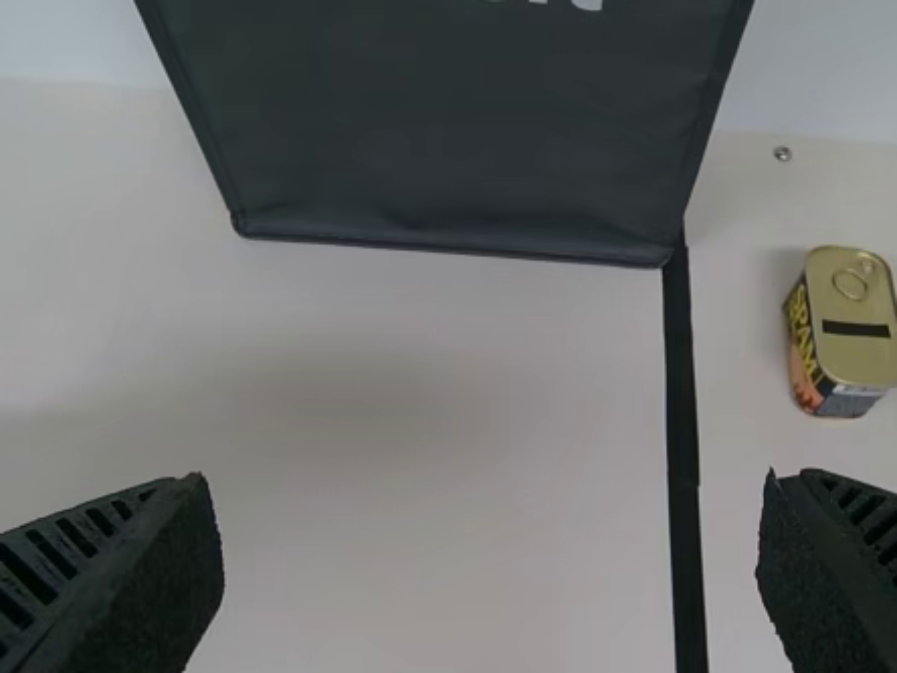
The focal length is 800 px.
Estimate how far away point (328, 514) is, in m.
0.451
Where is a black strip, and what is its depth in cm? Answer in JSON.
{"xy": [677, 314], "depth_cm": 52.6}
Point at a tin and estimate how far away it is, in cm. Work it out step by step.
Position in the image: (849, 358)
Edges: (839, 247), (853, 417)
Apparent span = √((853 − 839)² + (417 − 247)²) = 171 px
Actual span ≈ 10.9 cm
Depth = focal length × actual span / apparent span = 800 × 10.9 / 171 = 51.0 cm
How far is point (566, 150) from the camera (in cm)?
45.6
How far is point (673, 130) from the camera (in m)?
0.440
